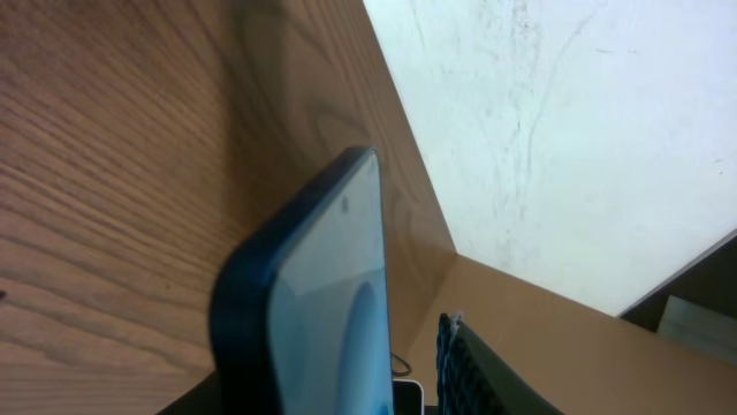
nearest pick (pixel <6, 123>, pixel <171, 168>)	pixel <6, 123>
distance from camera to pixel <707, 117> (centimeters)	27
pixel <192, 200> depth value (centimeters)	26
